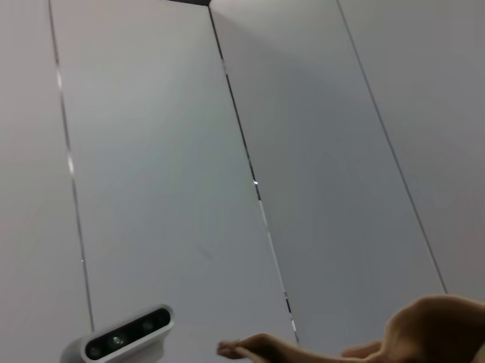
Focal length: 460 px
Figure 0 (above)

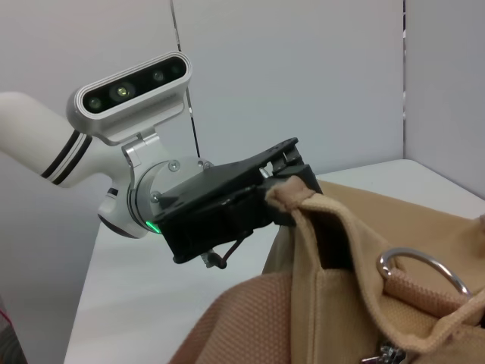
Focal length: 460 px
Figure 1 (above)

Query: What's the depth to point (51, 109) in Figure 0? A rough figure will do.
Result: Roughly 0.94m
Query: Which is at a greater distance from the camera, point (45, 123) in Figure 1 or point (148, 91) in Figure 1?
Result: Point (45, 123) in Figure 1
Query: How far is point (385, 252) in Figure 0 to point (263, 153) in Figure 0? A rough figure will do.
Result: Roughly 0.42m
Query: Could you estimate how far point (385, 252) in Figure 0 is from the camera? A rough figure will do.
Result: Roughly 0.79m
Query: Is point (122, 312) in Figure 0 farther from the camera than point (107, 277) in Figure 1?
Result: Yes
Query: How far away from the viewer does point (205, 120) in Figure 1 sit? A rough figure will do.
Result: Roughly 0.82m
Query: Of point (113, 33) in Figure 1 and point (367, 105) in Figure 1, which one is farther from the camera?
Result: Point (367, 105) in Figure 1
